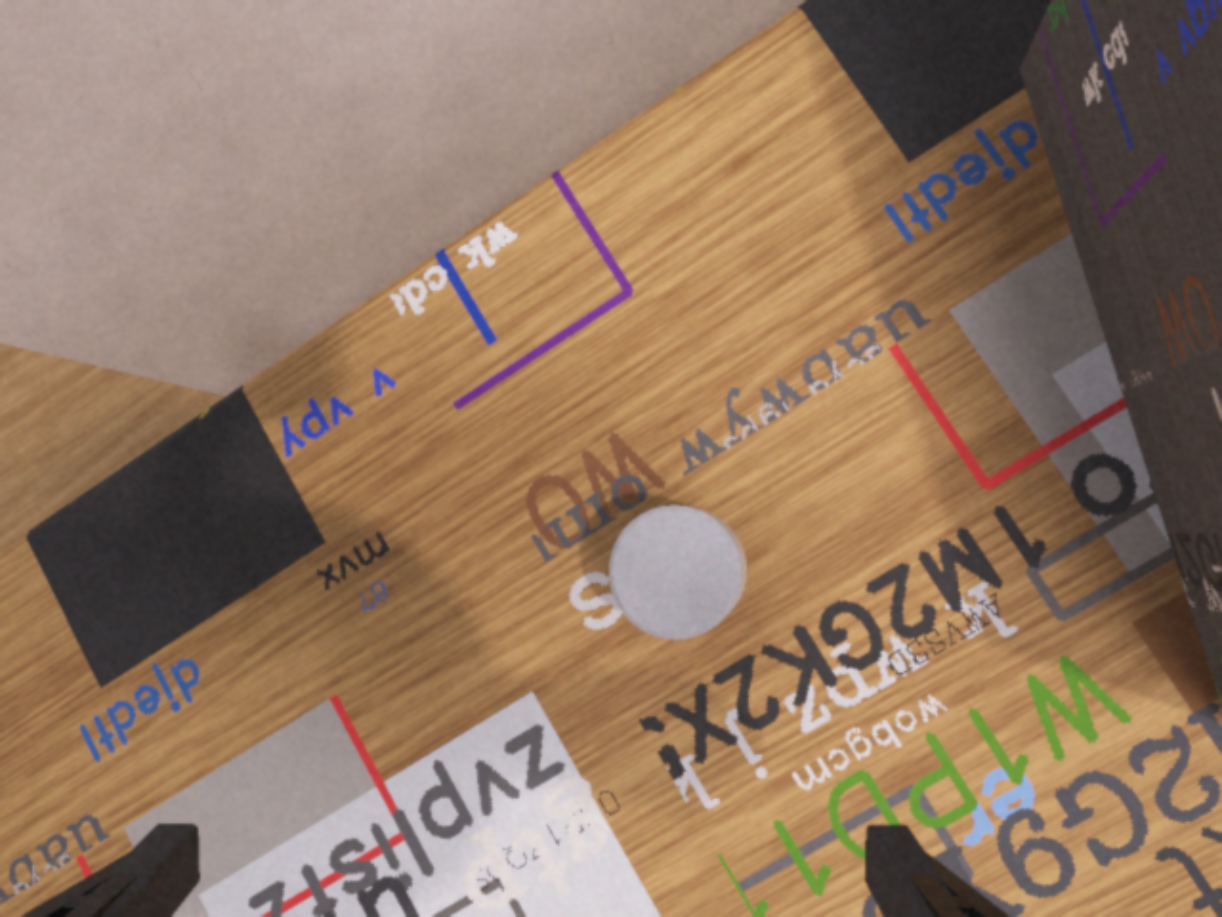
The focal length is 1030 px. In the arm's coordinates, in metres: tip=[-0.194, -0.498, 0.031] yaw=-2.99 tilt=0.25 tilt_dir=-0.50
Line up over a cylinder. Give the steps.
Cylinder: pixel (676, 572)
Spot straight below the gripper: (607, 766)
Gap right in the image ≈ 0.016 m
Gap up in the image ≈ 0.041 m
Image right, in the arm's axes = (cos(yaw), sin(yaw)) = (cos(-2.99), sin(-2.99)) = (-0.989, -0.151)
Image up, in the arm's axes = (-sin(yaw), cos(yaw)) = (0.151, -0.989)
Move = gap right × image right + gap up × image up = 0.016 × (-0.989, -0.151) + 0.041 × (0.151, -0.989) = (-0.010, -0.043) m
Goal = tip + move = (-0.194, -0.498) + (-0.010, -0.043) = (-0.204, -0.541) m
Distance to move = √((-0.010)² + (-0.043)²) = 0.044 m
Lined up to begin with (within 0.02 m)? 0.044 ≥ 0.02, so no
